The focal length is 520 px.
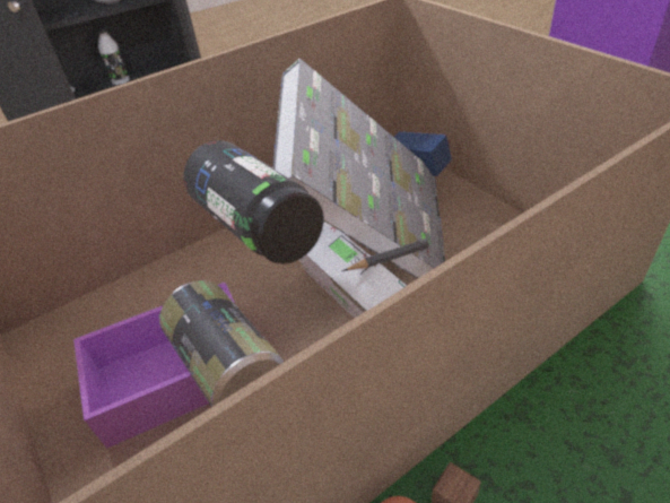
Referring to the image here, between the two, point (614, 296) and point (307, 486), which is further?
point (614, 296)

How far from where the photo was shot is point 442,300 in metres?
0.315

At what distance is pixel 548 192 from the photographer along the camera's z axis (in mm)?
617

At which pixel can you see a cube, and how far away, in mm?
(455, 492), 394 mm

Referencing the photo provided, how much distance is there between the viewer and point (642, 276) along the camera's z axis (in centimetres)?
55.7

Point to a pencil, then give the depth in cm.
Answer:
(390,254), 48.3 cm

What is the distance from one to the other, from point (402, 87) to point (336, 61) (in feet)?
0.429

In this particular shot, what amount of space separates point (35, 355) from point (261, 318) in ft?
0.796

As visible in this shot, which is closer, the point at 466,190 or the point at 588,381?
the point at 588,381

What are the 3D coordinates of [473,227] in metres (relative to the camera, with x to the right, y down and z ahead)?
(0.174, -0.030, 0.653)

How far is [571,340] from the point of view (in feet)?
1.702

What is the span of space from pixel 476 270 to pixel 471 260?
0.013m

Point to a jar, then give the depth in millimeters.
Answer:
(254, 201), 368 millimeters

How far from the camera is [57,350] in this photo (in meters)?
0.563

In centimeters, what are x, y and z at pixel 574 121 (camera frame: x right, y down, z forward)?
(25.1, -13.6, 54.5)

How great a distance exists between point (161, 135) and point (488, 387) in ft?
1.395

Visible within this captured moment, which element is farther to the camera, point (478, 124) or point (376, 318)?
point (478, 124)

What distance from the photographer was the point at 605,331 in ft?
1.717

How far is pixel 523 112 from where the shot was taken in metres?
0.594

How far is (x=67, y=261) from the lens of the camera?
1.929 feet

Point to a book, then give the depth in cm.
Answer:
[356, 171], 51.8 cm
